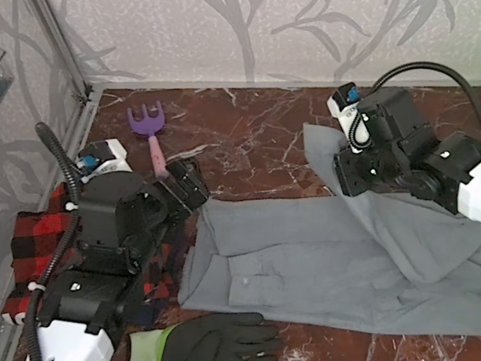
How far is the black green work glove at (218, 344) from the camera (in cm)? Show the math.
Edge pixels: (159, 354), (278, 333)
Actual span ≈ 19.3 cm
Span in pixels = sqrt((278 - 159)^2 + (354 - 333)^2) = 121 px
Focal length ≈ 540 px
Distance from the camera = focal length * actual span / span in pixels = 540 * 19.3 / 121 = 86.1 cm
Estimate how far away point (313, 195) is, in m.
1.065
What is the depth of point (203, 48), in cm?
121.9
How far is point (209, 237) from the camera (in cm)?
98.0
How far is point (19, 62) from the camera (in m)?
1.050
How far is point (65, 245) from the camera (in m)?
0.571
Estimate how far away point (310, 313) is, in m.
0.898
